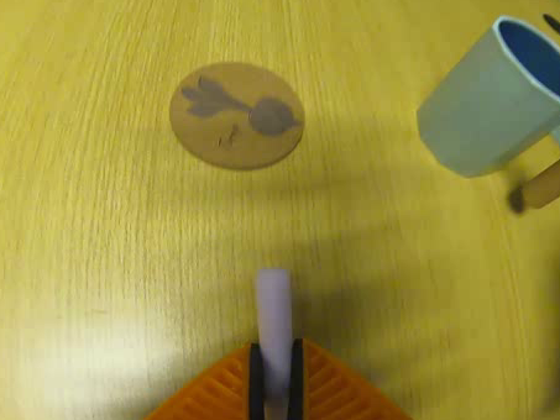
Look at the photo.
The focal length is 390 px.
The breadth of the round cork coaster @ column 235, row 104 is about 7.5 cm.
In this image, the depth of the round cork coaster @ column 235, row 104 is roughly 21.8 cm.
